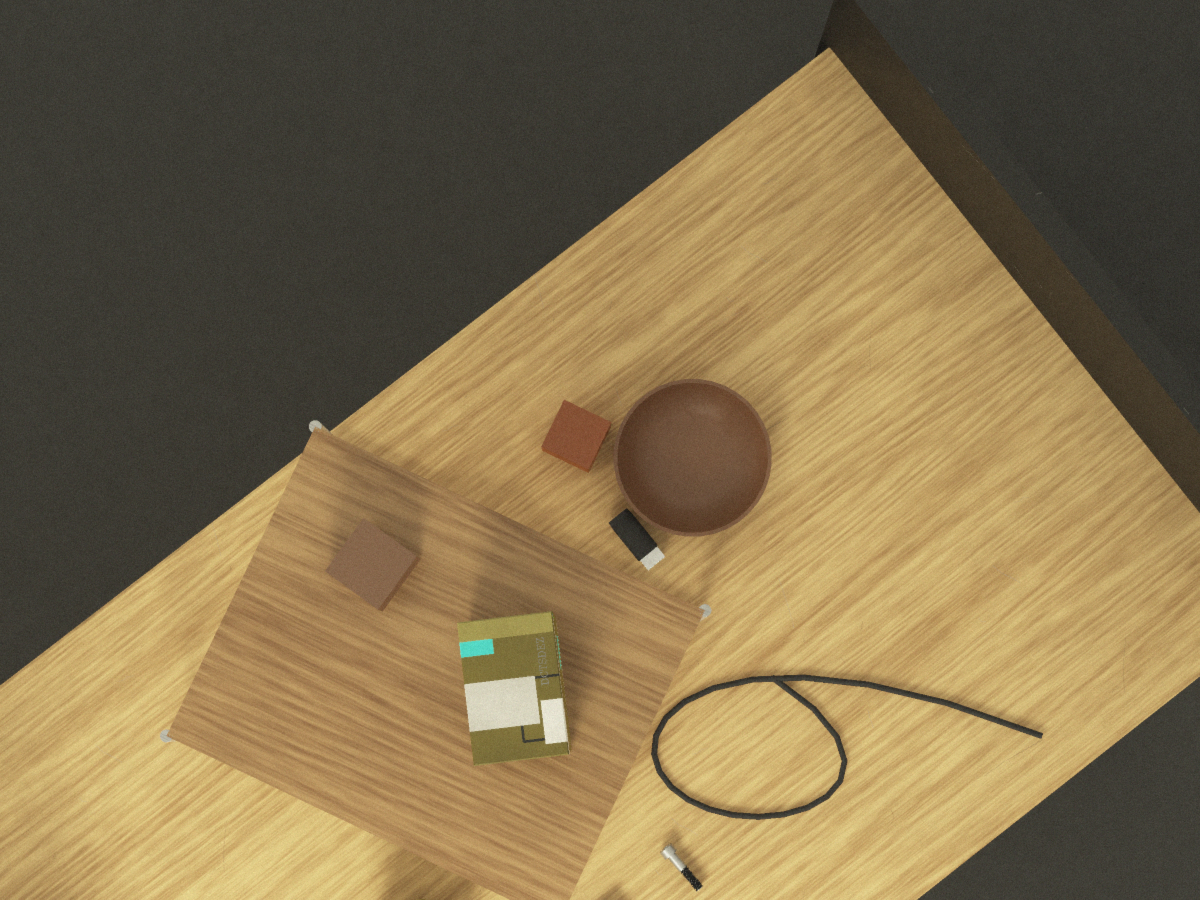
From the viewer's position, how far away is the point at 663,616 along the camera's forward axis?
6.980 ft

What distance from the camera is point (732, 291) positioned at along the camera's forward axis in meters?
2.34

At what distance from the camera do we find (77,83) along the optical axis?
9.917 ft

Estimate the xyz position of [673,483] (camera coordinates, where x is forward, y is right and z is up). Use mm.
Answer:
(2326, 57, -26)

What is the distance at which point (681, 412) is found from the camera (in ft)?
7.64

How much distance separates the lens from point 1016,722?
7.594ft

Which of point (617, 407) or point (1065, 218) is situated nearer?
point (617, 407)

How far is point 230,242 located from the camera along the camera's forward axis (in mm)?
3010

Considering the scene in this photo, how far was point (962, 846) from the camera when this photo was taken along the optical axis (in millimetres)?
2307

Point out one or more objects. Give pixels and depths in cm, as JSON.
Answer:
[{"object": "bowl", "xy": [692, 457], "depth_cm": 232.7}]

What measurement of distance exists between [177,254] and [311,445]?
0.92 meters

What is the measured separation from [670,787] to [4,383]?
1.01 meters

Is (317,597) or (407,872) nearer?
(317,597)

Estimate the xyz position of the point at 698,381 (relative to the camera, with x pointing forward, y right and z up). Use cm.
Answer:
(230.6, 7.6, 5.3)

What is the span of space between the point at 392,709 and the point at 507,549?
14.0cm

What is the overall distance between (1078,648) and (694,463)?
33.1 cm

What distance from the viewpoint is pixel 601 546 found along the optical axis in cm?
232.6

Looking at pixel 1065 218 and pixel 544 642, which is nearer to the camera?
pixel 544 642
